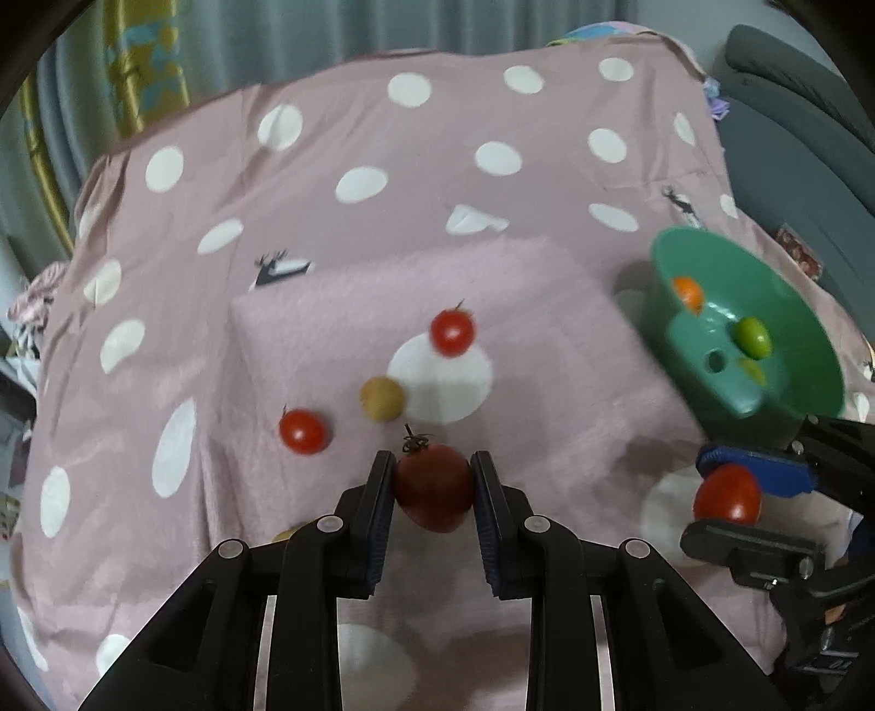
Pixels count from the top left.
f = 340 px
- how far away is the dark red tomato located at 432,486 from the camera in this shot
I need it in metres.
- About 0.102 m.
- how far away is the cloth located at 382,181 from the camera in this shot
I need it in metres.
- About 0.383 m.
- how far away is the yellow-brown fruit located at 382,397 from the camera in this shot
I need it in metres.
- About 0.189 m.
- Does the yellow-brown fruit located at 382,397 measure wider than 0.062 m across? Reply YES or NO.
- NO
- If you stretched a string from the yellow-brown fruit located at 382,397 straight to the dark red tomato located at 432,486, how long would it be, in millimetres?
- Around 95 mm, point to point.
